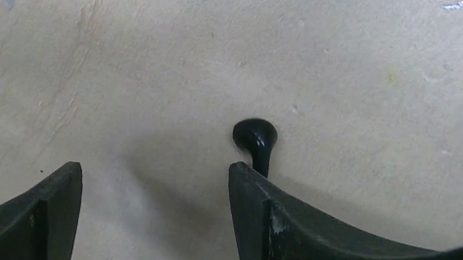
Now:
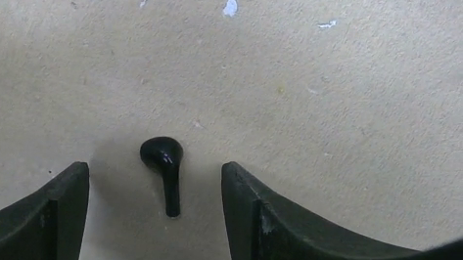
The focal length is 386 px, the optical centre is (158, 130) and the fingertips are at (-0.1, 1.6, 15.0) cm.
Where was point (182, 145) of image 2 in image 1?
[277, 130]
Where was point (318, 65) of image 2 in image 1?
[440, 50]
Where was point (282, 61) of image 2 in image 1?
[395, 45]
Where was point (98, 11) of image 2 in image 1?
out of view
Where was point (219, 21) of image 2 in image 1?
[325, 4]
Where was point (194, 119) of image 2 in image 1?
[291, 104]
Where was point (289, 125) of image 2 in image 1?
[399, 116]
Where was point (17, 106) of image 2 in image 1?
[120, 83]
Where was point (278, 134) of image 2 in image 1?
[385, 125]
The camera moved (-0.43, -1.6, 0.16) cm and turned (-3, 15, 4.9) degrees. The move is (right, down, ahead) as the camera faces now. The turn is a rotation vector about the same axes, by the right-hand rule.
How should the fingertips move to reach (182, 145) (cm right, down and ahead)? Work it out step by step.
Same point in image 1: (277, 130)
Lens distortion: small
With the camera's turn undone = (277, 130) rotated by (3, -15, -4.9) degrees = (171, 105)
Disparity in y = 105 - 145 = -40 px
Pixels from centre = 105 - 130 = -25 px
Depth = (focal length × move down - pixels from centre × move ahead) / disparity = (386 × (-1.6) - (-25) × 0.16) / (-40) = (-617.6 - (-4)) / (-40) = -613.6 / (-40) = 15.3 cm
Right of the camera = (x - centre x) × depth / focal length = (182 - 158) × 15.3 / 386 = 1.0 cm
Down from the camera = (y - centre y) × depth / focal length = (145 - 130) × 15.3 / 386 = 0.6 cm
Offset = (right, down, depth) - fingertips = (1.0, 0.6, 15.3) - (-0.1, 1.6, 15.0) = (1.1, -1.0, 0.3) cm
Would closing now pinch that exact spot? maybe
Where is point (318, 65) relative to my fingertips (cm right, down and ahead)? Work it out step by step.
Same point in image 1: (440, 50)
Lens distortion: small
With the camera's turn undone = (440, 50) rotated by (3, -15, -4.9) degrees = (303, 24)
Disparity in y = 24 - 65 = -41 px
Pixels from centre = 24 - 130 = -106 px
Depth = (focal length × move down - pixels from centre × move ahead) / disparity = (386 × (-1.6) - (-106) × 0.16) / (-41) = (-617.6 - (-16.96)) / (-41) = -600.64 / (-41) = 14.6 cm
Right of the camera = (x - centre x) × depth / focal length = (318 - 158) × 14.6 / 386 = 6.1 cm
Down from the camera = (y - centre y) × depth / focal length = (65 - 130) × 14.6 / 386 = -2.5 cm
Offset = (right, down, depth) - fingertips = (6.1, -2.5, 14.6) - (-0.1, 1.6, 15.0) = (6.2, -4.1, -0.4) cm
Would closing now pinch that exact spot? no
